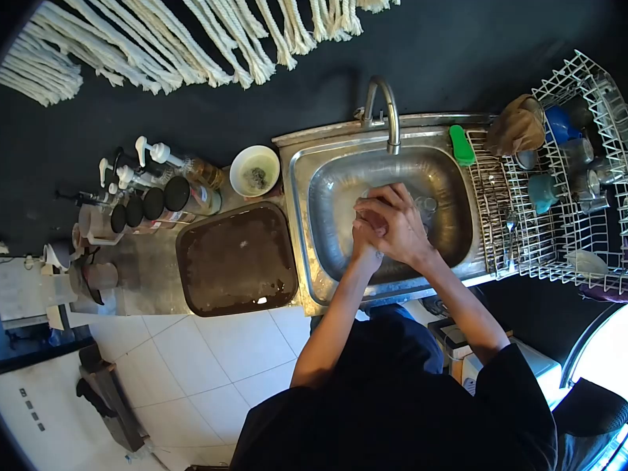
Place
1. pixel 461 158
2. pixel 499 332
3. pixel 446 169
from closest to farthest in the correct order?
pixel 499 332 < pixel 461 158 < pixel 446 169

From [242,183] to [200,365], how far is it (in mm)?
1577

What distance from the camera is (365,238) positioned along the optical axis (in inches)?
15.09

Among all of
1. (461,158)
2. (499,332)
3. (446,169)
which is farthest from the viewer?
(446,169)

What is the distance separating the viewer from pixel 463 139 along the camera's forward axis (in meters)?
0.554

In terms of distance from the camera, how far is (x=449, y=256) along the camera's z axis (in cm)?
70.8

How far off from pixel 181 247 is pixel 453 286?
2.559 feet

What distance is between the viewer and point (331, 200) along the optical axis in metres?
0.755

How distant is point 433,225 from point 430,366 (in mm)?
486

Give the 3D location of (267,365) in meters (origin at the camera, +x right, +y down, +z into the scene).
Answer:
(-0.318, 0.854, 1.416)

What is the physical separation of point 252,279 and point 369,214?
444 millimetres

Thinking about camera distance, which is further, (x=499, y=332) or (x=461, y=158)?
(x=461, y=158)

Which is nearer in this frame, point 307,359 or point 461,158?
point 307,359

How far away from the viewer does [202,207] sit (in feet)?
2.311

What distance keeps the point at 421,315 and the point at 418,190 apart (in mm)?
801

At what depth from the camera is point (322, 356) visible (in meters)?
0.361

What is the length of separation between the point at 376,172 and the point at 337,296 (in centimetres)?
50.0

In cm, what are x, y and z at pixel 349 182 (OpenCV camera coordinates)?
(11.4, -17.4, 76.9)

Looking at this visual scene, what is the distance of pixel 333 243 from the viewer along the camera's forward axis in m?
0.769

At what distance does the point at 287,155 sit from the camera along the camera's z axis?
673 mm

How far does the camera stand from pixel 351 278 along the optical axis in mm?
390

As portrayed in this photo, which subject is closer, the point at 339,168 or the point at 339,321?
the point at 339,321

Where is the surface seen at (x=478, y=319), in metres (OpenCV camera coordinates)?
(0.263, 0.135, 0.304)
